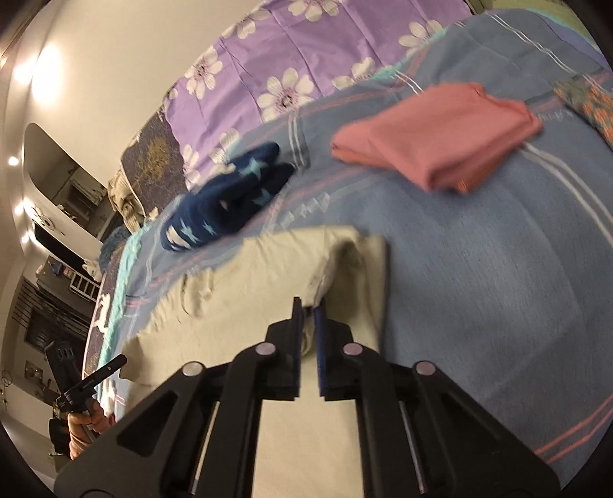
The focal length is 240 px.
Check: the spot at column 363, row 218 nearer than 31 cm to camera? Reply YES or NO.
YES.
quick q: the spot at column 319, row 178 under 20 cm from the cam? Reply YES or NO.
NO.
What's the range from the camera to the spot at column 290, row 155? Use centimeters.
46.8
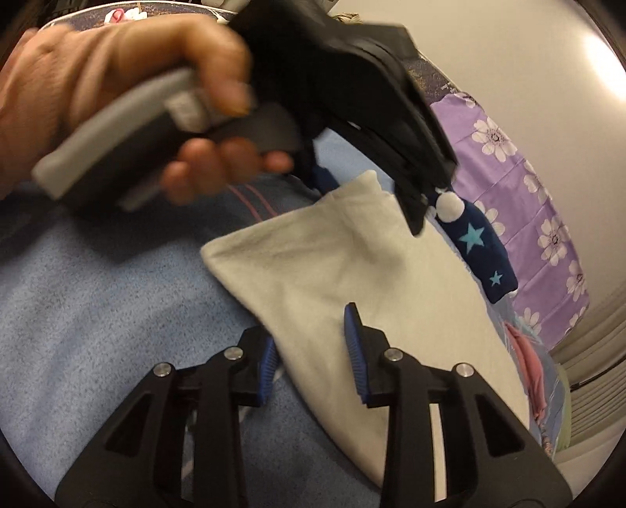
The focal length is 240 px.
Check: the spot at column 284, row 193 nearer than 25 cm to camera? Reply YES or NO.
YES.
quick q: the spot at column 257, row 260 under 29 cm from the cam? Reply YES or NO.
YES.
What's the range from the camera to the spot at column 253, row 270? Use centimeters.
12.0
